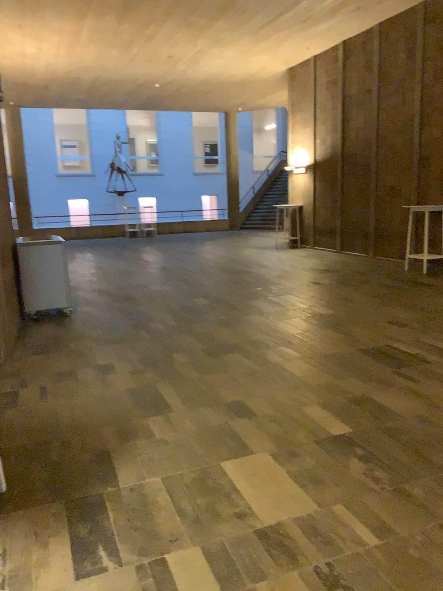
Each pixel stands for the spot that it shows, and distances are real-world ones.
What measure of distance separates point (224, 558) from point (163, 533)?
332 millimetres

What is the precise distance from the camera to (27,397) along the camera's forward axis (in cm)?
383

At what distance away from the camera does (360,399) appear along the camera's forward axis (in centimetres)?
362

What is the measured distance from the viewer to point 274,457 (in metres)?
2.86

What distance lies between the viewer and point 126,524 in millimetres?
2324

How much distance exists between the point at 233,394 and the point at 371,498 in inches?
58.8

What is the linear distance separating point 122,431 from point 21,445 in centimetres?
63

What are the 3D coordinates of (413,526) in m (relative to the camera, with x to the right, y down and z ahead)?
(0.88, 1.09, 2.25)

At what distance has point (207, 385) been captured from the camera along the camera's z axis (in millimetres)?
3951

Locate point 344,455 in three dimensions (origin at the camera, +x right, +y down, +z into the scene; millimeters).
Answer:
(720, 968, 2863)

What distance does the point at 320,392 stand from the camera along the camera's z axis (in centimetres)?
377

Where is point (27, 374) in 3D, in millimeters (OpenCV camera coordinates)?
(-1691, 745, 4297)

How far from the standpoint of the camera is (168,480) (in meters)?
2.67

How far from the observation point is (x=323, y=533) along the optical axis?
87.1 inches

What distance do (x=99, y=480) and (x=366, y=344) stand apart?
3.11 metres

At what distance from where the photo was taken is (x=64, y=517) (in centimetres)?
240
